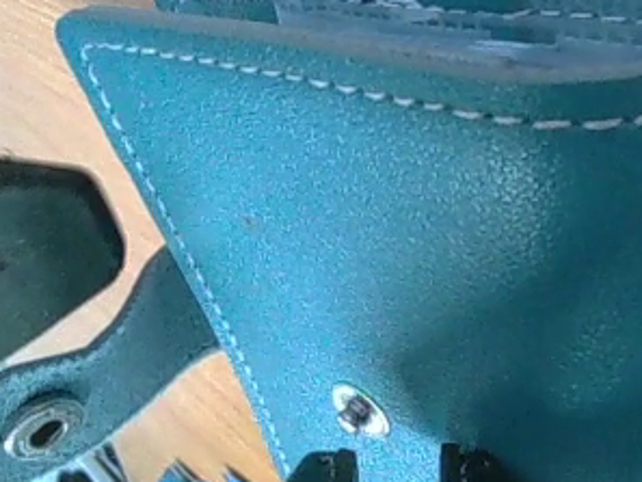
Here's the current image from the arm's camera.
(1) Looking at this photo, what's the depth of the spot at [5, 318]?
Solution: 124 mm
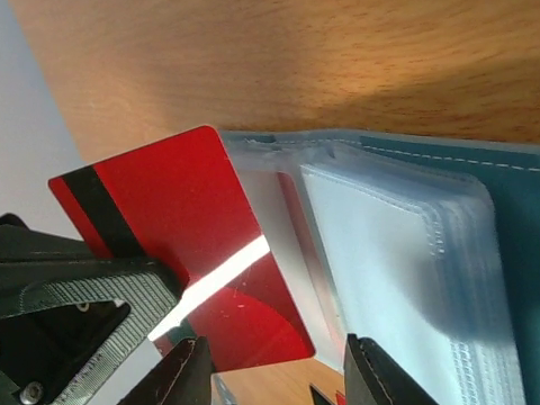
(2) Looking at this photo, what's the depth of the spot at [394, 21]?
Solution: 95 mm
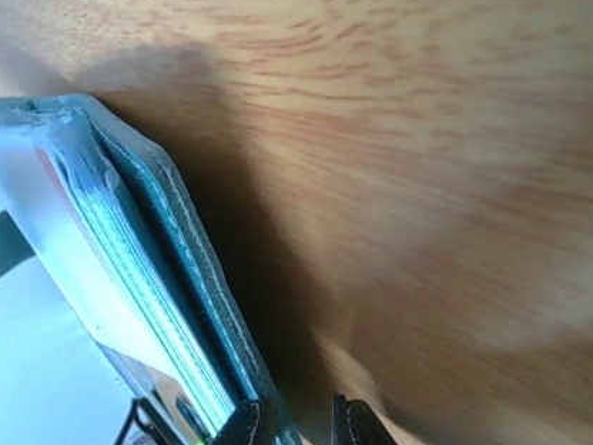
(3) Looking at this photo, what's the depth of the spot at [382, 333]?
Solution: 78 mm
